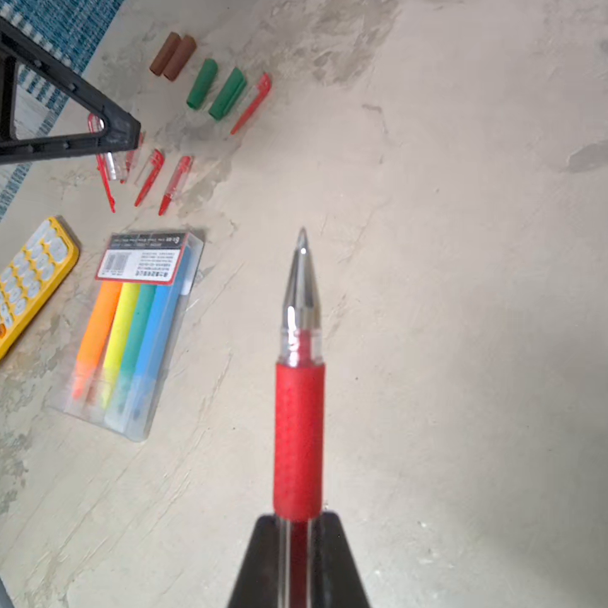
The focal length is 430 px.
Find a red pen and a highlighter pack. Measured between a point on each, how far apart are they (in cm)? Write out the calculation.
Red pen: at (157, 156), depth ≈ 37.8 cm
Highlighter pack: at (132, 313), depth ≈ 30.8 cm
Difference in the image plane ≈ 12.9 cm
Depth difference = 37.8 - 30.8 = 7.0 cm
Straight-line distance = √(difference in the image plane² + depth difference²) = √(12.9² + 7.0²) = 14.7 cm
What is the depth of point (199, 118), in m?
0.374
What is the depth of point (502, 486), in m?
0.175
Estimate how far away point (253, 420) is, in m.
0.245
